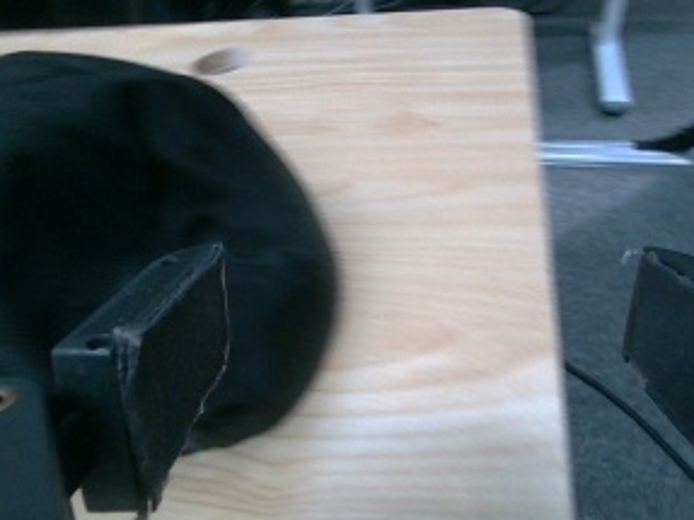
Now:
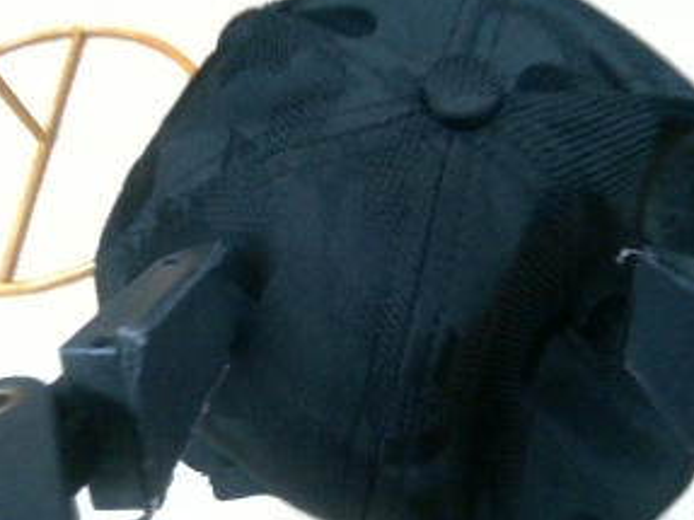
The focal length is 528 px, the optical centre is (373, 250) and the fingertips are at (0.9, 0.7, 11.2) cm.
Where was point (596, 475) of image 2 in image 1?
[106, 270]
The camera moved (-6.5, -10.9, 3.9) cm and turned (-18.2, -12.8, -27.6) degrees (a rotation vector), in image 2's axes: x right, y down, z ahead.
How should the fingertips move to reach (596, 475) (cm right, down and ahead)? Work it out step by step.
Same point in image 1: (106, 270)
Lens distortion: small
Without the rotation = (106, 270) rotated by (18.2, 12.8, 27.6) degrees = (285, 9)
Disparity in y = 9 - 475 = -466 px
Pixels from centre = 9 - 250 = -241 px
Depth = (focal length * move down - pixels from centre * move ahead) / disparity = (528 * (-10.9) - (-241) * 3.9) / (-466) = (-5755.2 - (-939.9)) / (-466) = -4815.3 / (-466) = 10.3 cm
Right of the camera = (x - centre x) * depth / focal length = (596 - 373) * 10.3 / 528 = 4.4 cm
Down from the camera = (y - centre y) * depth / focal length = (475 - 250) * 10.3 / 528 = 4.4 cm
From the fingertips = (right, down, depth) - fingertips = (4.4, 4.4, 10.3) - (0.9, 0.7, 11.2) = (3.5, 3.7, -0.9) cm
Between the fingers? no
